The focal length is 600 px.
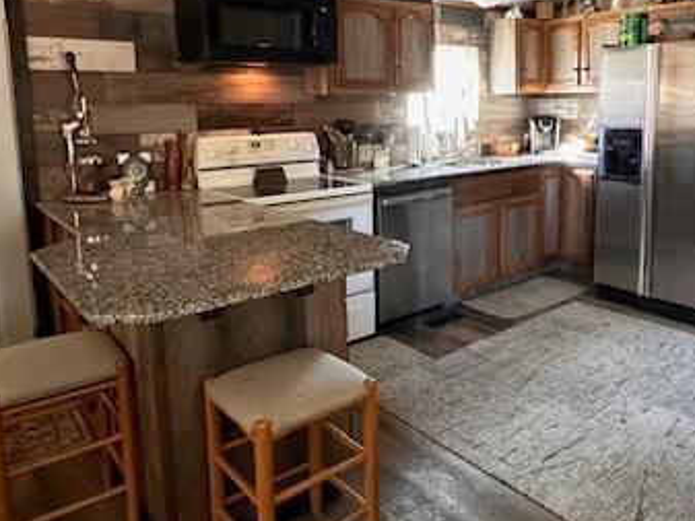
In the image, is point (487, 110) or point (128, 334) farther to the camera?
point (487, 110)

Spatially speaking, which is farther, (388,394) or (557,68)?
(557,68)

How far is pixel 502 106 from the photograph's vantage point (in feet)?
16.2

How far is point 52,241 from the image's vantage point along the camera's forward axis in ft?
10.0

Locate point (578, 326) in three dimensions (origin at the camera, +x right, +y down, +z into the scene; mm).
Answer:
(1432, 401, 3617)

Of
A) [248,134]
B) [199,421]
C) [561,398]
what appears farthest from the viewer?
[248,134]

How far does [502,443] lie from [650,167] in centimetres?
211

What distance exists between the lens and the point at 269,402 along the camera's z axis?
174cm

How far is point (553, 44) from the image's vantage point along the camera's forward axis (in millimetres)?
4580

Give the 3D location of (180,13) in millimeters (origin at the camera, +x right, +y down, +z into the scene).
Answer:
(-869, -1329, 3259)

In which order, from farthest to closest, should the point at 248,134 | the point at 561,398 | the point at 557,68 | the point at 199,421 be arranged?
1. the point at 557,68
2. the point at 248,134
3. the point at 561,398
4. the point at 199,421

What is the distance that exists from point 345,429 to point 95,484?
0.96 metres

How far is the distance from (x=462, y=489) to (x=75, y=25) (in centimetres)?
278

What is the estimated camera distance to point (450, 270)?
3945 mm

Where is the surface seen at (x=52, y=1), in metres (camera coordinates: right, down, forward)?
(-1.38, -1.26, 3.02)

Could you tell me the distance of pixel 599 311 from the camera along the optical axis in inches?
151

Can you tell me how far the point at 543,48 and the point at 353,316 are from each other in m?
2.80

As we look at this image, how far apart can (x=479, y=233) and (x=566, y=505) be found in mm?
2237

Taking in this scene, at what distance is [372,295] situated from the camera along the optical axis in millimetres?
3604

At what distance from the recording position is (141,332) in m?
1.93

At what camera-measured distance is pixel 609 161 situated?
12.5 feet

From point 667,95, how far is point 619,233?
973mm

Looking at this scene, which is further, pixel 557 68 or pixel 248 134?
pixel 557 68
